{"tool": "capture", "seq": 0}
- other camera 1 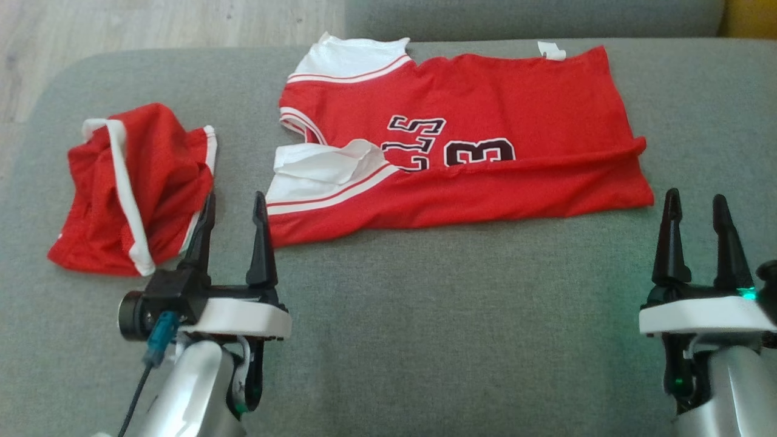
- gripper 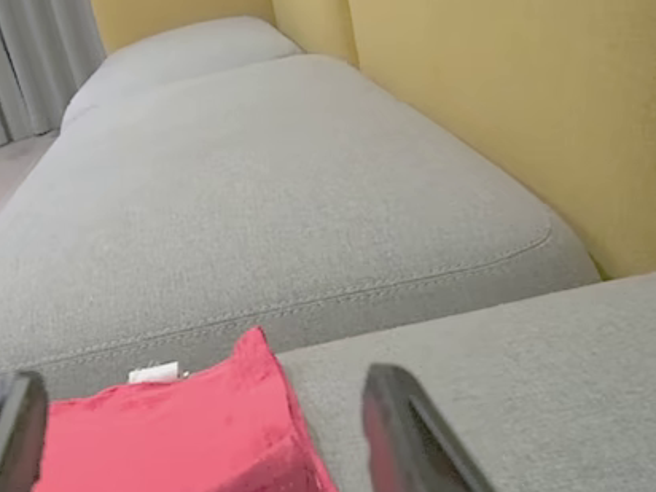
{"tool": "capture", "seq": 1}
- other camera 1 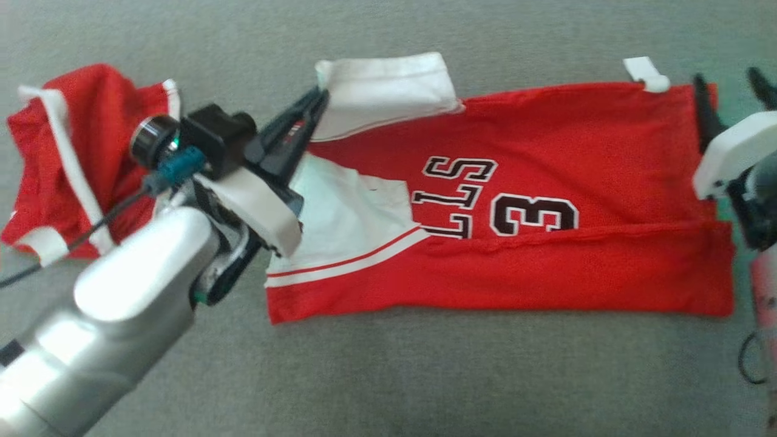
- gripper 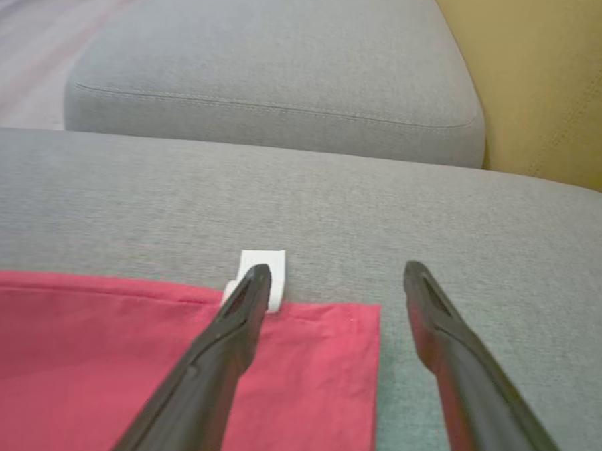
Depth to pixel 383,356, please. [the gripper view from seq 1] 6.3 inches
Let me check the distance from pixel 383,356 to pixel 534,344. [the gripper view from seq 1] 3.5 inches
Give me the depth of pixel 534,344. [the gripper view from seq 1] 6.6 inches
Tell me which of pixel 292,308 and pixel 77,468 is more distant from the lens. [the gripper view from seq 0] Pixel 292,308
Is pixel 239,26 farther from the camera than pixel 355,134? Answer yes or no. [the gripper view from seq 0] Yes
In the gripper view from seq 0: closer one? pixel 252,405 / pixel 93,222 Pixel 252,405
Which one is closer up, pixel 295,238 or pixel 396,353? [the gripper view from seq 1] Pixel 396,353
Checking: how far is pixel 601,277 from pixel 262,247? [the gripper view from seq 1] 9.1 inches
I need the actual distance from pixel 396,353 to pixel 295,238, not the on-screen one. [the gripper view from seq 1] 3.6 inches
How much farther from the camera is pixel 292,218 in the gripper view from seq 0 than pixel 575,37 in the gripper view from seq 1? 12.6 inches
